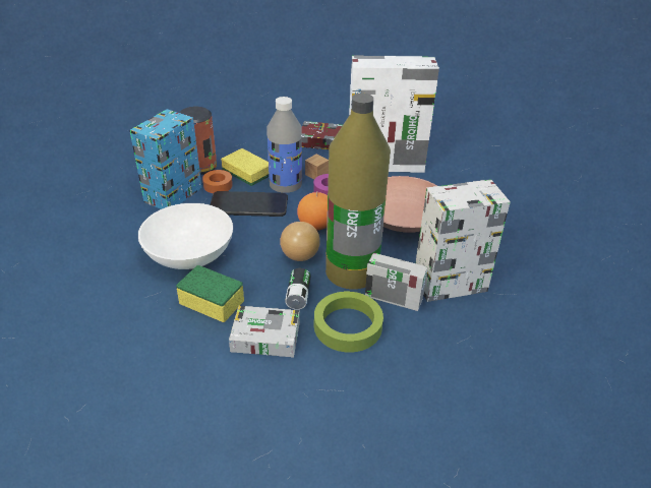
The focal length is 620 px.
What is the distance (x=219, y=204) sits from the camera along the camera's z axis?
1153 millimetres

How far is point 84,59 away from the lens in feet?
5.546

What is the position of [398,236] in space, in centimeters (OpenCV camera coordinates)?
(13.0, -1.4, 110.2)

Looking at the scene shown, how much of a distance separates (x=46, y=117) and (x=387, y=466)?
113.7 centimetres

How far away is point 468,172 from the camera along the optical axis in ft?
4.184

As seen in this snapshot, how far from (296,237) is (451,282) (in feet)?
0.838

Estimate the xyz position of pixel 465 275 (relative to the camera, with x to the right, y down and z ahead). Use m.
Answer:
(0.217, 0.048, 0.955)

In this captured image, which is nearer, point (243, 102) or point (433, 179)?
point (433, 179)

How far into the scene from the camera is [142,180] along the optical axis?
3.711 feet

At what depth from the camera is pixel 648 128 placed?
4.729 feet

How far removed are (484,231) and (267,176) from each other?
499mm

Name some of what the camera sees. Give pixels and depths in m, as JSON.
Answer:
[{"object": "bottle", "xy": [285, 148], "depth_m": 1.142}, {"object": "battery", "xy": [298, 289], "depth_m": 0.941}, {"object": "sponge", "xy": [211, 293], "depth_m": 0.920}, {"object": "cube", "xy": [316, 166], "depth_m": 1.218}]

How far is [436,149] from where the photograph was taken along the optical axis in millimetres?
1344

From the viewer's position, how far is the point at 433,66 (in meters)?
1.137

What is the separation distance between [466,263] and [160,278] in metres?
0.489

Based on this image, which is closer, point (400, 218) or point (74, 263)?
point (74, 263)

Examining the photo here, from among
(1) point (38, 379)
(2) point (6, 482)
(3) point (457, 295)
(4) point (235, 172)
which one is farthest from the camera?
(4) point (235, 172)

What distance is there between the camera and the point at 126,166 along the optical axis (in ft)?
4.158
